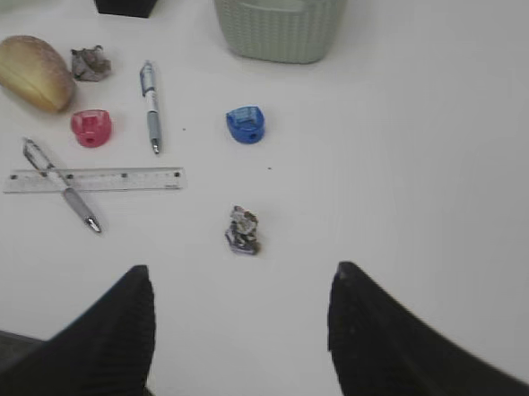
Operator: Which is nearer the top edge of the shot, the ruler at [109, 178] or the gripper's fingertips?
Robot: the ruler at [109, 178]
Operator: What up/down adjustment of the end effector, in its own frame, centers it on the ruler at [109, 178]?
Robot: down: 9.7 centimeters
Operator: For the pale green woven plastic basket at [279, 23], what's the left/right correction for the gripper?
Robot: right: 5.0 centimeters
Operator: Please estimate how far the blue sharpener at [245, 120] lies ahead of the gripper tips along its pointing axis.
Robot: 33.0 centimeters
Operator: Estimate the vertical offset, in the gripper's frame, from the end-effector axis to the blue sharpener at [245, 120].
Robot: down: 5.2 centimeters
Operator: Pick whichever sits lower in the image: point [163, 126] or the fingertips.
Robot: the fingertips
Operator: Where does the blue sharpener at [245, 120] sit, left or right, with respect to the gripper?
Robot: right
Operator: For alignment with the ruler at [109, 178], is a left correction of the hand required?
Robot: yes
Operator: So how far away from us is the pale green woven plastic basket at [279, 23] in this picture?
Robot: 47.3 centimeters
